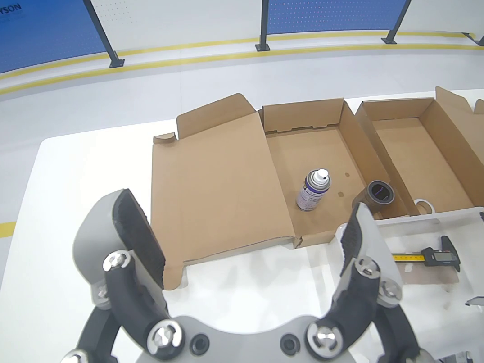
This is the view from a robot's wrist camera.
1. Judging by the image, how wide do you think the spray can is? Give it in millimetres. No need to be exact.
42 mm
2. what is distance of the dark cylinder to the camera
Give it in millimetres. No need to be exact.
411 mm
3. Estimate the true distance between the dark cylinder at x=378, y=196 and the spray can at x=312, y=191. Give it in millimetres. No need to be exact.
143 mm
